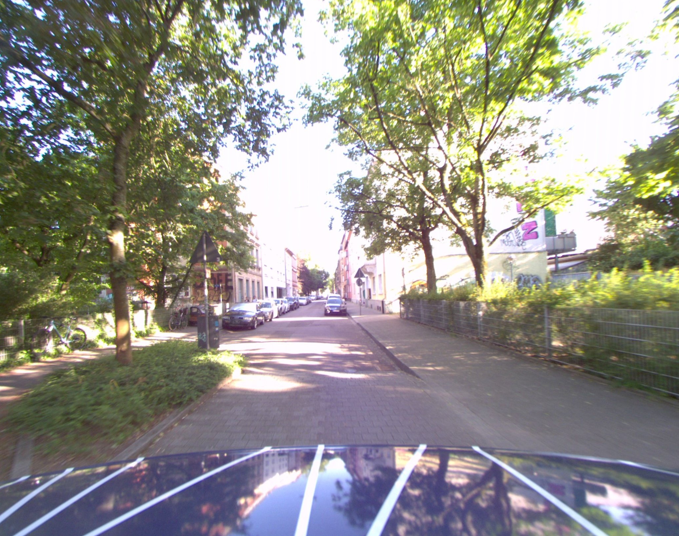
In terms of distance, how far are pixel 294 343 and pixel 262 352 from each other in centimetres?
176

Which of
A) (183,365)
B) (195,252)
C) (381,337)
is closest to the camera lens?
(183,365)

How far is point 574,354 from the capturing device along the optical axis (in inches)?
210

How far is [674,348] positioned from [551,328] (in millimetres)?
1893

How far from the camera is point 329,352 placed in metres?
9.29

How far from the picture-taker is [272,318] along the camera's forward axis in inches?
813

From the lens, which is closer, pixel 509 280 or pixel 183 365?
pixel 183 365

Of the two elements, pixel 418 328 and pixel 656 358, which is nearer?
pixel 656 358

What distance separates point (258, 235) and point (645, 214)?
32.4m

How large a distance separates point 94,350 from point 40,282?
2644 millimetres

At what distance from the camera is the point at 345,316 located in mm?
23644

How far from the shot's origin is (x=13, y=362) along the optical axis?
695cm

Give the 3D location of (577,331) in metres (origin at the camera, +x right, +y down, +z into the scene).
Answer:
(4.01, 1.09, 5.28)

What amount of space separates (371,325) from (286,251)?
4322 cm

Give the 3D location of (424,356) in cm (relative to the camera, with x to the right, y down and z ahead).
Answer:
(216, 230, 772)

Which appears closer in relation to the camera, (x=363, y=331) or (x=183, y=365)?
(x=183, y=365)

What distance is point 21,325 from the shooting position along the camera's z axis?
8119 millimetres

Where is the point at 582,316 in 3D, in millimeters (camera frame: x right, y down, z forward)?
(3944, 810, 5120)

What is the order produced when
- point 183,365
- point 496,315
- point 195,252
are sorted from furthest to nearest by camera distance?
point 496,315 > point 195,252 > point 183,365

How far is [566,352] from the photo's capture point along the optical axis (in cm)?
550

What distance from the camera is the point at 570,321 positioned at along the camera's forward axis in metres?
5.42

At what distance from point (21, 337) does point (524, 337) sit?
12341mm

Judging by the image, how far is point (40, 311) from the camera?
860cm
